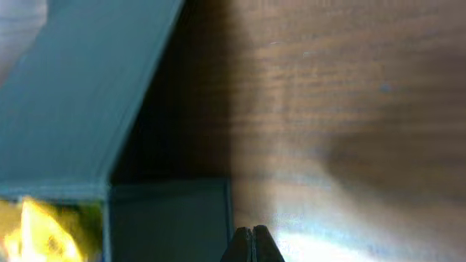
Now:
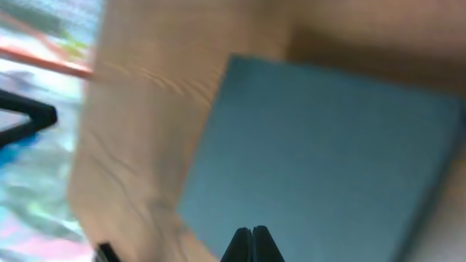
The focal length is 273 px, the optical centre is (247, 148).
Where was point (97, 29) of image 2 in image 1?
out of view
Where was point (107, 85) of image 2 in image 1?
out of view
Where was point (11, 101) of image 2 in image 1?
moved
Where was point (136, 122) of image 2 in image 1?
out of view
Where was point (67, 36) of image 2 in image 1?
out of view
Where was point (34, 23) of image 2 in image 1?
out of view
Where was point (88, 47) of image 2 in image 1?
out of view
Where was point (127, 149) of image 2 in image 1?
out of view
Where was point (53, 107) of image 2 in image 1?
out of view
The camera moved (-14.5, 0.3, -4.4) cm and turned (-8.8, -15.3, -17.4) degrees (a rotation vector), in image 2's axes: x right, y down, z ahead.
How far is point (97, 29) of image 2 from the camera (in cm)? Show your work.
In image 1: out of view, so can't triangulate
Estimated depth: about 80.9 cm
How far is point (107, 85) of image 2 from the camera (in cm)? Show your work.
In image 1: out of view, so can't triangulate
Estimated depth: about 71.6 cm
